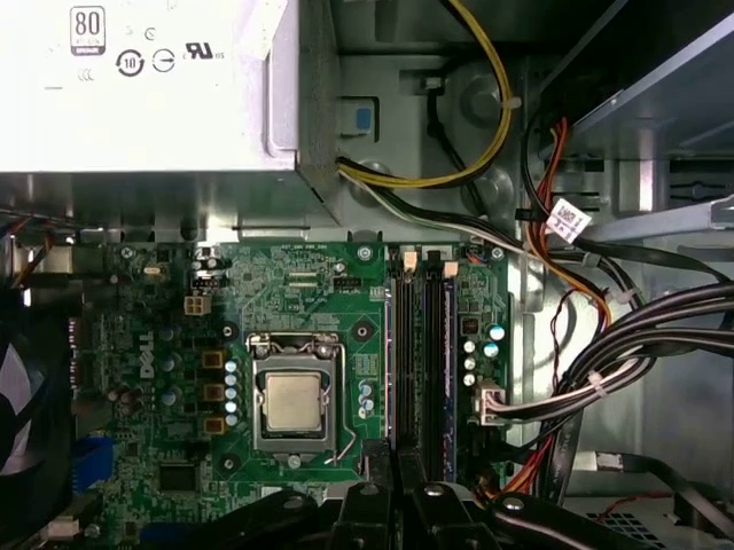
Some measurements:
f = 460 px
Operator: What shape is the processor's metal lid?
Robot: It is roughly square with rounded corners.
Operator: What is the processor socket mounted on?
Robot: Motherboard
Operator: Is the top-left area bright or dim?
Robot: Very bright, overexposed
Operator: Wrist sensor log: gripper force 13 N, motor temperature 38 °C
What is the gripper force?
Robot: 13 N
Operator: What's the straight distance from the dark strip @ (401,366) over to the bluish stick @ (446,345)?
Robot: 27 mm or so.
